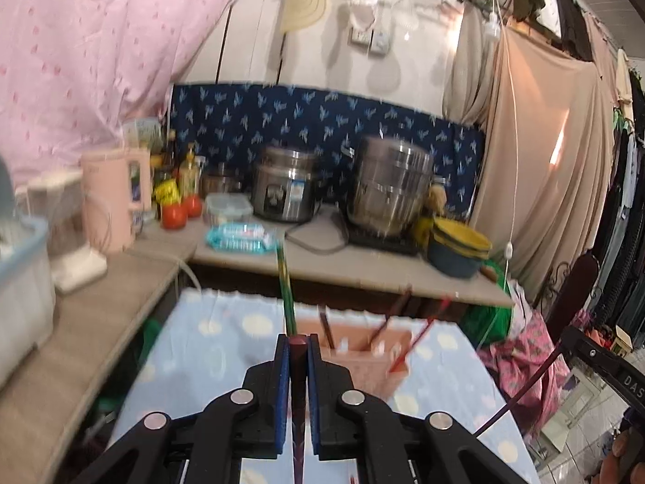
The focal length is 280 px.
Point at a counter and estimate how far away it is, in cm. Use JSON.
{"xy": [343, 264], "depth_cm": 81.4}
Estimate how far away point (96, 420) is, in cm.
29.6
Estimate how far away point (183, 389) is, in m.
0.378
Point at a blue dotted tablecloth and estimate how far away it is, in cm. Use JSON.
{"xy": [214, 361], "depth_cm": 44.4}
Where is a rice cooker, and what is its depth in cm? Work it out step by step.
Pixel: (286, 190)
Edges: (281, 221), (288, 147)
Apparent span = √((288 − 281)² + (221 − 147)²) = 74 px
True span ≈ 26.2 cm
Depth = focal length × true span ÷ apparent span = 280 × 26.2 ÷ 74 = 99.1 cm
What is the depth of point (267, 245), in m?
0.789
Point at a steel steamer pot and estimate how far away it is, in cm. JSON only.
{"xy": [389, 185], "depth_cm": 85.1}
